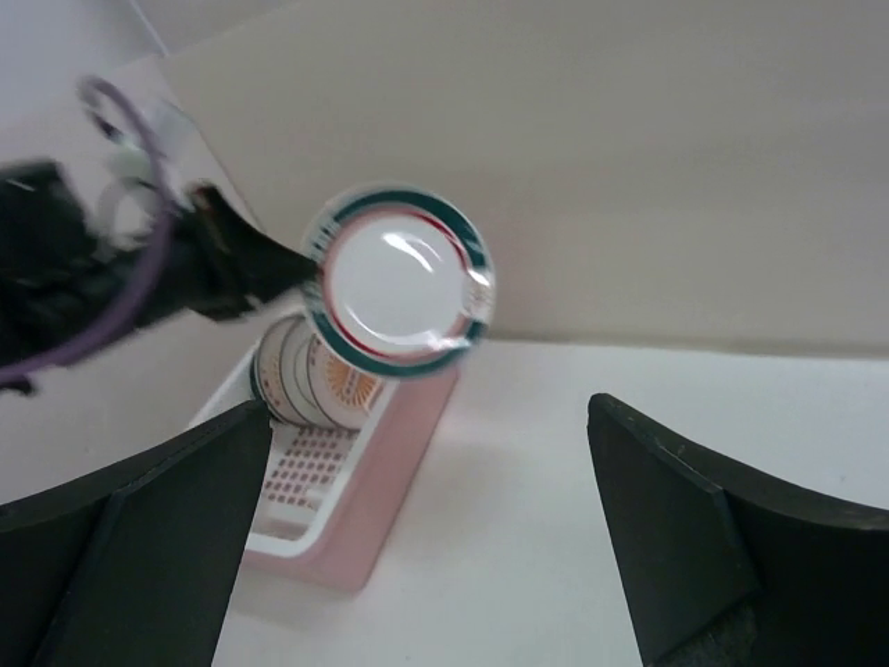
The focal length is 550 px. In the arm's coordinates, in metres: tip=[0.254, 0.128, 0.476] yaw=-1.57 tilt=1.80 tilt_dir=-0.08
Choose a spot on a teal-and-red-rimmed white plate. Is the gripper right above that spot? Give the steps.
Teal-and-red-rimmed white plate: at (399, 299)
Going straight down, the gripper lands: below the picture
Gap right in the picture ≈ -0.091 m
Gap up in the picture ≈ 0.306 m
Picture right, in the arm's axes = (cos(yaw), sin(yaw)) = (cos(-1.57), sin(-1.57)) = (0.001, -1.000)
Picture up, in the arm's axes = (-sin(yaw), cos(yaw)) = (1.000, 0.001)
Move = gap right · picture right + gap up · picture up = -0.091 · (0.001, -1.000) + 0.306 · (1.000, 0.001) = (0.306, 0.091) m
Goal = tip + move = (0.254, 0.128) + (0.306, 0.091) = (0.560, 0.219) m
Distance to move = √(0.306² + 0.091²) = 0.319 m
Lined up (within 0.02 m)? 0.319 ≥ 0.02, so no
